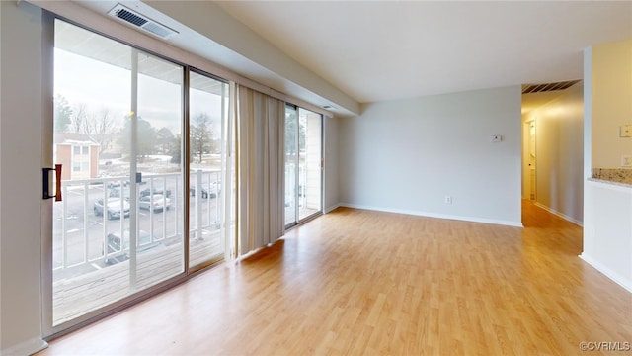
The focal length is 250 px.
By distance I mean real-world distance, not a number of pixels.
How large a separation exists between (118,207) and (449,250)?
384 centimetres

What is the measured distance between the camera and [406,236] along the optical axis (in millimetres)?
3822

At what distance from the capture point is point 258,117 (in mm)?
3201

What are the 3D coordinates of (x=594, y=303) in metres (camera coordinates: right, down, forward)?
(2.28, 1.02, 2.03)

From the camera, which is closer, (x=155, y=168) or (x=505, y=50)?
(x=155, y=168)

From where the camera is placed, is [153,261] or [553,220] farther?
[553,220]

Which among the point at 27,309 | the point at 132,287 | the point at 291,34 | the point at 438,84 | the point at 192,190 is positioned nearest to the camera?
the point at 27,309

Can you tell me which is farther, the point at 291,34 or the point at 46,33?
the point at 291,34

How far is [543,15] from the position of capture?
221cm

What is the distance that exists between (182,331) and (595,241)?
4.14 metres

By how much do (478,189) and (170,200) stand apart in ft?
16.9

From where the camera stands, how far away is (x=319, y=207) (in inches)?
216

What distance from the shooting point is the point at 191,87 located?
8.75 feet

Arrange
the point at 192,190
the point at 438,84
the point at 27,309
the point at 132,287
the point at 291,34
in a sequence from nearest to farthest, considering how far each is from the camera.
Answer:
the point at 27,309
the point at 132,287
the point at 291,34
the point at 192,190
the point at 438,84

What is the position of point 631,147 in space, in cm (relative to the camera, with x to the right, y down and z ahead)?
(348, -33, 274)

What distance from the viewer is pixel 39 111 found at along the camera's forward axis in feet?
5.00

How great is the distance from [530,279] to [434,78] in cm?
302

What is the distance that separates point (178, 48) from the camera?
2.14 m

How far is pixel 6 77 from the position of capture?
1387 millimetres

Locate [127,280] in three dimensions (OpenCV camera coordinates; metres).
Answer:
(-1.77, 0.96, 2.33)

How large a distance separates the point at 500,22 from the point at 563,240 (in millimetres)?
3233

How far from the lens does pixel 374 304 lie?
2.03 m

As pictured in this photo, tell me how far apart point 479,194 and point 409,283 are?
3.30 metres
